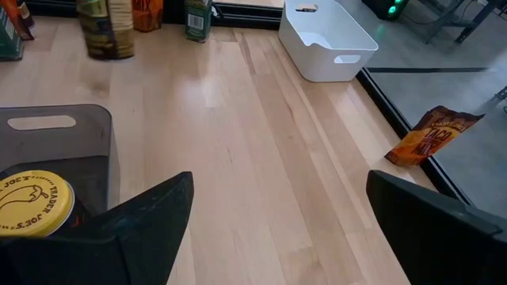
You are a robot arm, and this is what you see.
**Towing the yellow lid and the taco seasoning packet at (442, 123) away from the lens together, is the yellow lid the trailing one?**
Yes

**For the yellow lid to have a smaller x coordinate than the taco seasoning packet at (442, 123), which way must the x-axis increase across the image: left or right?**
Right

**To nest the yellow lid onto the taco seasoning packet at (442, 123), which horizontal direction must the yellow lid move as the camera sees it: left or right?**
Right

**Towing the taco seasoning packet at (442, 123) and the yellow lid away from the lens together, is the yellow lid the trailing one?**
Yes

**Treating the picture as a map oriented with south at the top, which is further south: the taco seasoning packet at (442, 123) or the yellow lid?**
The taco seasoning packet

